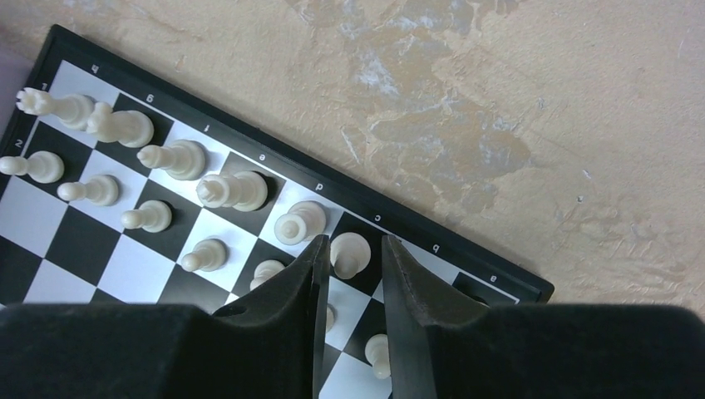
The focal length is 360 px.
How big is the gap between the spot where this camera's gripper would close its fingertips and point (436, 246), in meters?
0.046

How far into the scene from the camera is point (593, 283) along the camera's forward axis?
7.42 inches

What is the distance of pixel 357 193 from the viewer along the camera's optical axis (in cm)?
17.5

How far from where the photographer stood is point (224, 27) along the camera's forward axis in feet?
0.619

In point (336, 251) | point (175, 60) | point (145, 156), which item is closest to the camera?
point (145, 156)

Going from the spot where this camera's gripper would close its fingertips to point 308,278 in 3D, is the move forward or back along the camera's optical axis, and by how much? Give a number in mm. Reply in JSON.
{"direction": "back", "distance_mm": 52}

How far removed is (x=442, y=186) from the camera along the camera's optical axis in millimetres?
189

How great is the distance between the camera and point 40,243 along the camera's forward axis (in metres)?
0.183

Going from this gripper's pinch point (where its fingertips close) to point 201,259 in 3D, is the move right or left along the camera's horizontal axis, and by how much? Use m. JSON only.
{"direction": "left", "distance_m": 0.071}

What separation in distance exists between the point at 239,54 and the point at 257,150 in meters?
0.057

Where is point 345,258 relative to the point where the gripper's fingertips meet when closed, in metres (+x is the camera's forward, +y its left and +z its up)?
(0.019, 0.005, -0.009)

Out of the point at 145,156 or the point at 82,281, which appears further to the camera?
the point at 82,281

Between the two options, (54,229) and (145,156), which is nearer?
(145,156)

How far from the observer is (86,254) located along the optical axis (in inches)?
7.17

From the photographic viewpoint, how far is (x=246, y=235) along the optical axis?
17.8cm

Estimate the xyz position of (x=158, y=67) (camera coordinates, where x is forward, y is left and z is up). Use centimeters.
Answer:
(19.1, 10.7, 7.4)

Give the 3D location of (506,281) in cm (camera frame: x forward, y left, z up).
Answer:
(17.4, -7.1, -3.7)

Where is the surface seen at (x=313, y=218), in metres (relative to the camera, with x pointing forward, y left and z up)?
(0.166, 0.021, -0.006)

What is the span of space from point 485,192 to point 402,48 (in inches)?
3.39

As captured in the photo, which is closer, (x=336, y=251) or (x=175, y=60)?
(x=336, y=251)

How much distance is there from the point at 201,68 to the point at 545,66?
179mm

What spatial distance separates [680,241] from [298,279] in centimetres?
20.4

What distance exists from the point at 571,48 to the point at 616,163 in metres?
0.063

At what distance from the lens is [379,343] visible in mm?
175

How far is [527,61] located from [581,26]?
1.26 inches

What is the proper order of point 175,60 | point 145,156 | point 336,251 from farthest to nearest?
point 175,60 → point 336,251 → point 145,156

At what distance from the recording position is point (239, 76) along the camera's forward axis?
0.623 feet
